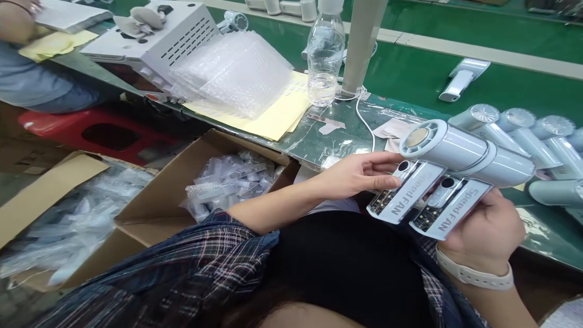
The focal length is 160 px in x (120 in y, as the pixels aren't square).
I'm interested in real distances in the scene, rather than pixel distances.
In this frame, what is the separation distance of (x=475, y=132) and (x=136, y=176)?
135.4 cm

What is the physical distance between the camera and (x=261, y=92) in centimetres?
40.8

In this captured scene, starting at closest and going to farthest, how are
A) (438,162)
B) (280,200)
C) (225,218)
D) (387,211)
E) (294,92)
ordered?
(438,162) < (387,211) < (280,200) < (225,218) < (294,92)

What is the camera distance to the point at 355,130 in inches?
13.75

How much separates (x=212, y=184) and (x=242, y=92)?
2.079ft

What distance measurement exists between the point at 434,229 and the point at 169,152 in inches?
65.87

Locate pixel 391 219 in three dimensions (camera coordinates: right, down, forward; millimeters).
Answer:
(118, 86, 176)

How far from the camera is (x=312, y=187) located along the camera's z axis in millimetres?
212

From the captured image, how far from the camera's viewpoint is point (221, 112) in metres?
0.42

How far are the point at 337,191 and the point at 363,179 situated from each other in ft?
0.12

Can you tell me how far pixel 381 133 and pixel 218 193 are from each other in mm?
795

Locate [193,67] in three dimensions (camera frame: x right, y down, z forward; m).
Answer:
(-0.203, -0.269, 0.379)

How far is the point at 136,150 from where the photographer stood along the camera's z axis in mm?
1467

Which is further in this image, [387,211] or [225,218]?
[225,218]

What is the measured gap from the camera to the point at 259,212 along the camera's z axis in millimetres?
264

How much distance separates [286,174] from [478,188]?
0.53 m

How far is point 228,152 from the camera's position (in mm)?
951

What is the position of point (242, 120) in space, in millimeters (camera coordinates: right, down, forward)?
(-113, -135, 408)

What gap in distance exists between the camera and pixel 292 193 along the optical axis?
233 mm

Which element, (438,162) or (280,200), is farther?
(280,200)

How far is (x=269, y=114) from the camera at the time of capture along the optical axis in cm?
40.5

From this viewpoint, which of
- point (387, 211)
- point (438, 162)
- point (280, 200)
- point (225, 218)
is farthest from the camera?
point (225, 218)

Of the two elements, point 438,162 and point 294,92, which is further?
point 294,92
